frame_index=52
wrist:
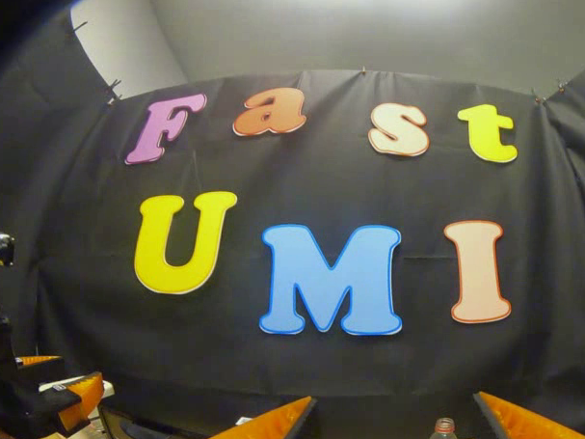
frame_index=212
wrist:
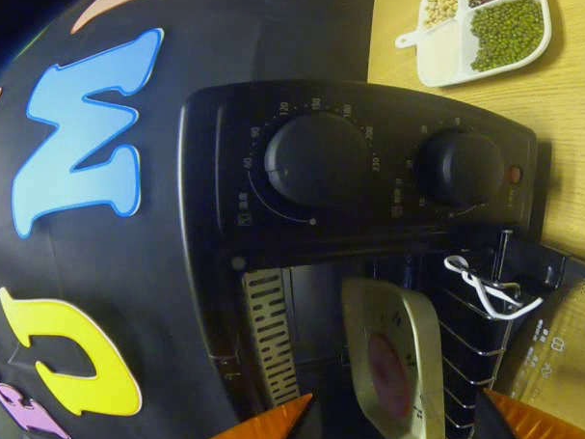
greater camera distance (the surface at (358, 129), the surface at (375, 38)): The surface at (375, 38).
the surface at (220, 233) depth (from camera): 11.2 cm.
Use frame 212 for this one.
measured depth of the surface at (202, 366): 52.8 cm.
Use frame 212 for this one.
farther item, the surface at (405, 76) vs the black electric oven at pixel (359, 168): The surface at (405, 76).
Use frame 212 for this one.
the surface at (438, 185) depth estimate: 11.1 cm.
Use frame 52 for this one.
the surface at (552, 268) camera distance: 60.0 cm.
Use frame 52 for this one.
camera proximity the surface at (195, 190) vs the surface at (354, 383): The surface at (354, 383).
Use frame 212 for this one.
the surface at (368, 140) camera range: 11.2 cm.
